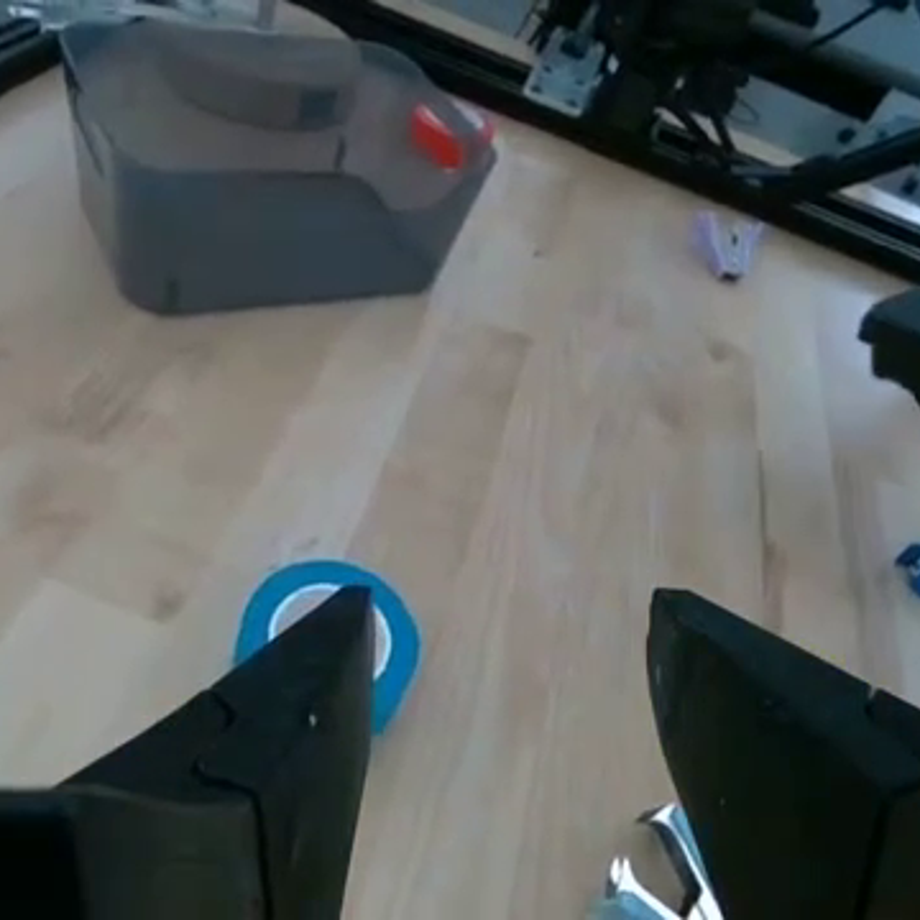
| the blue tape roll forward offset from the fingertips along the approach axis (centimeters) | 16.6 |
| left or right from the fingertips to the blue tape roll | left |
